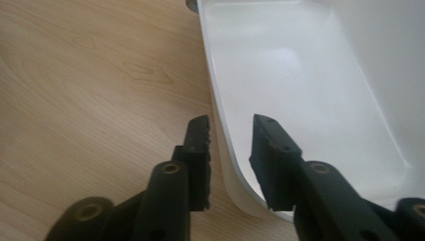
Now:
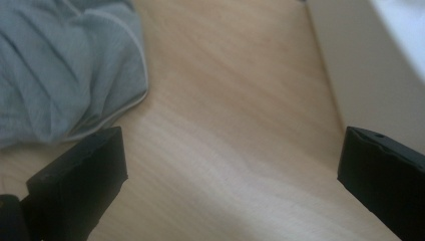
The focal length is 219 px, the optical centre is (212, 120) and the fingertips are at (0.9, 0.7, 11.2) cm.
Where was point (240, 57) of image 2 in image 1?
[113, 100]
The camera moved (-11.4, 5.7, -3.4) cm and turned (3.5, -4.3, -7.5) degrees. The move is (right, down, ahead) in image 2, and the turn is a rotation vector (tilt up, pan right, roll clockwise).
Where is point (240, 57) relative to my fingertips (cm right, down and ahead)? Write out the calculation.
Match in image 1: (113, 100)
Lens distortion: small
With the camera's turn undone = (113, 100) rotated by (-3.5, 4.3, 7.5) degrees = (135, 103)
Parallax in x = 135 - 240 = -105 px
Pixels from centre = 135 - 212 = -77 px
Depth = (focal length * move right - pixels from centre * move ahead) / parallax = (219 * (-11.4) - (-77) * (-3.4)) / (-105) = (-2496.6 - 261.8) / (-105) = -2758.4 / (-105) = 26.3 cm
Right of the camera = (x - centre x) * depth / focal length = (240 - 212) * 26.3 / 219 = 3.4 cm
Down from the camera = (y - centre y) * depth / focal length = (57 - 120) * 26.3 / 219 = -7.6 cm
Offset = (right, down, depth) - fingertips = (3.4, -7.6, 26.3) - (0.9, 0.7, 11.2) = (2.5, -8.3, 15.1) cm
Is that point where the fingertips would close? no
